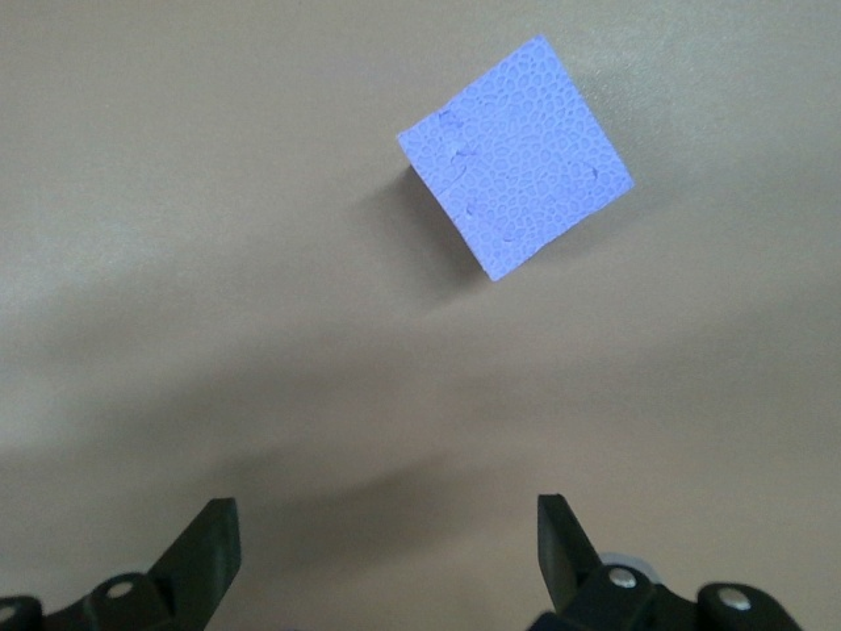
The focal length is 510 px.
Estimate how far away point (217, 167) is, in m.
0.23
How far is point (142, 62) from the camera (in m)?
0.23
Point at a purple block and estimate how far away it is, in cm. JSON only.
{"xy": [518, 161], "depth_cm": 16.4}
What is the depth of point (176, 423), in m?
0.26
